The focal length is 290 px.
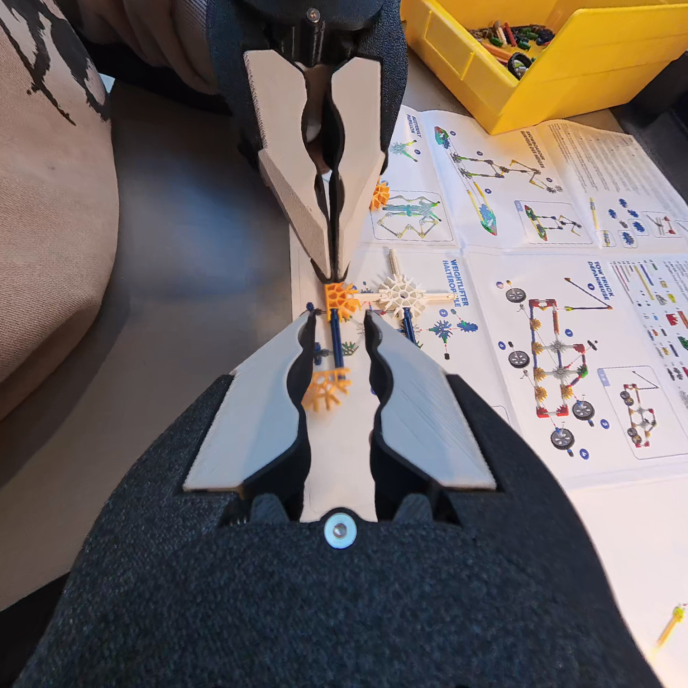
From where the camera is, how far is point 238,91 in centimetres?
12.4

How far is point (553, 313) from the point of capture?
0.24m

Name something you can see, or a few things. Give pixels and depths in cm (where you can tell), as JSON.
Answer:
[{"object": "loose orange connector", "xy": [380, 193]}, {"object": "white snowflake connector", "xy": [402, 296], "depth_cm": 21.9}, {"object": "short blue rod", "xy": [338, 342], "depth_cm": 19.1}, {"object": "instruction sheet", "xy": [521, 260], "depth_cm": 25.3}]

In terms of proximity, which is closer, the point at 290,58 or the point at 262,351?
the point at 262,351

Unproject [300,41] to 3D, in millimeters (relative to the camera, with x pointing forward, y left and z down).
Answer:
(134, 20, -140)

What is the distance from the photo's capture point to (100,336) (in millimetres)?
175

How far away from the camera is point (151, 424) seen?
0.16 meters

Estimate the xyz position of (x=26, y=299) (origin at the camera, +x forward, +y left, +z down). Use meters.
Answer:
(0.132, 0.145, -0.020)

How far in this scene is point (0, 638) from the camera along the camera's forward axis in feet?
0.37

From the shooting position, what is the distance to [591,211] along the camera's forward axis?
292mm

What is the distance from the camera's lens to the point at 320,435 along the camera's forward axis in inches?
6.81

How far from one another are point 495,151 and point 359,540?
386mm

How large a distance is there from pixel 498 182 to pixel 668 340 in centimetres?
20.2

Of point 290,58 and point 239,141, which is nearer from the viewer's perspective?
point 290,58

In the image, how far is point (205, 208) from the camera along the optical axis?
8.75 inches

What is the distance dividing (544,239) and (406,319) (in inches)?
6.76

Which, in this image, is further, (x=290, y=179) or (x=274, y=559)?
(x=290, y=179)
